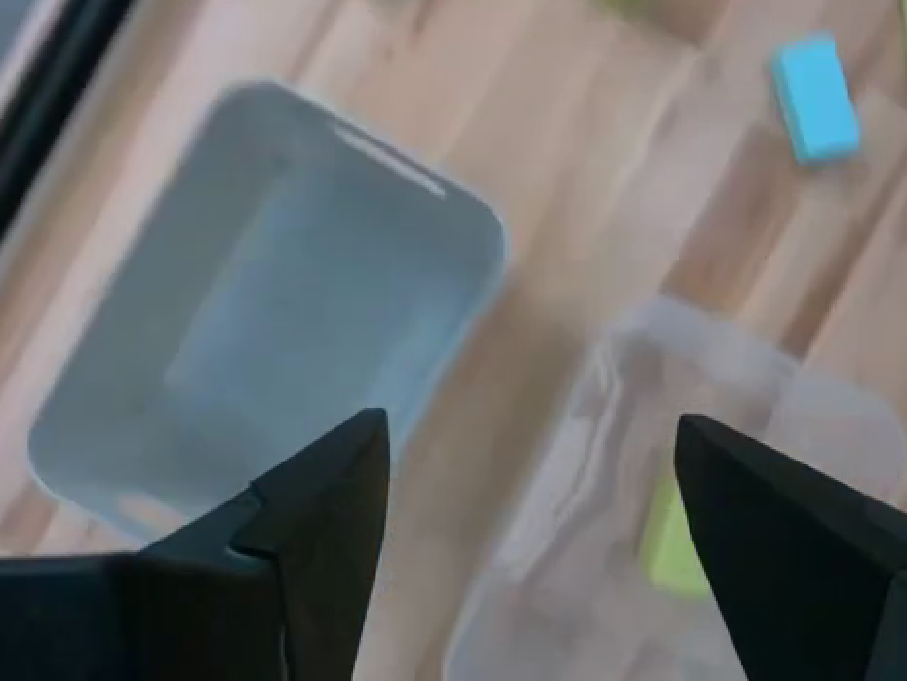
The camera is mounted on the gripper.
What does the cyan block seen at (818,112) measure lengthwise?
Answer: 64 millimetres or so.
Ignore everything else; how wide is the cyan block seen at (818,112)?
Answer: Best guess: 33 millimetres.
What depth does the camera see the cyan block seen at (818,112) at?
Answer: It's about 328 millimetres away.
